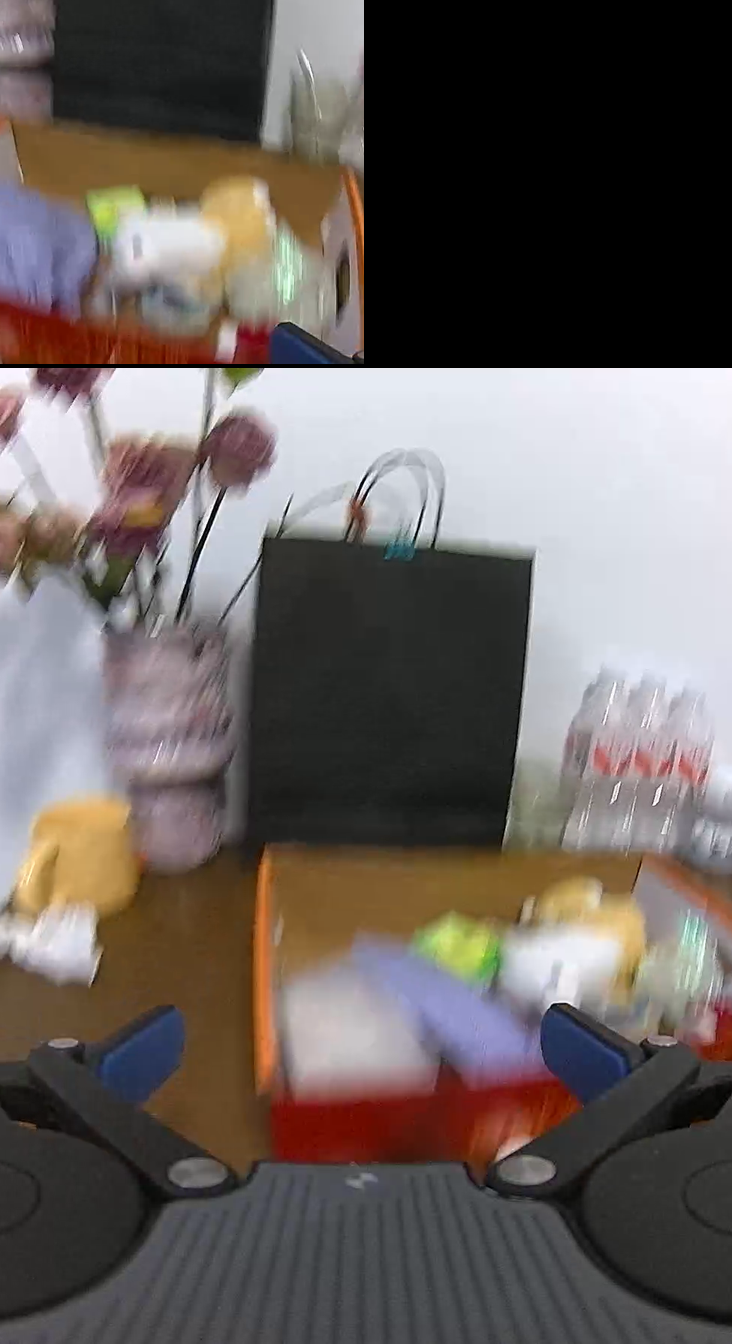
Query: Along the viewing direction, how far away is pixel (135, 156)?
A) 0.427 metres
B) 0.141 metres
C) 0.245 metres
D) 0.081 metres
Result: A
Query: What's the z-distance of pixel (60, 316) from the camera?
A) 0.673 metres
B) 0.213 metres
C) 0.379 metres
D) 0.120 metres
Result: B
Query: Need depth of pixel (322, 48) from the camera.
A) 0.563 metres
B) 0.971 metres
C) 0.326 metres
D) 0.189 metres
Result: A
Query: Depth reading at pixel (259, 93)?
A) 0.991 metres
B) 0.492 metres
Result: B
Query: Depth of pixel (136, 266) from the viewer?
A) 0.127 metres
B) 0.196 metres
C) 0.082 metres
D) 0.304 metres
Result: D
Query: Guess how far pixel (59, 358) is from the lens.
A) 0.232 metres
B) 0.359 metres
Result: A
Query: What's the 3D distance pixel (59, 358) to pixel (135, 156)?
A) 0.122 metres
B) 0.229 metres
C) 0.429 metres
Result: B
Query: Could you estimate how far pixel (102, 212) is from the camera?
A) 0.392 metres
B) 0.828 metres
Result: A
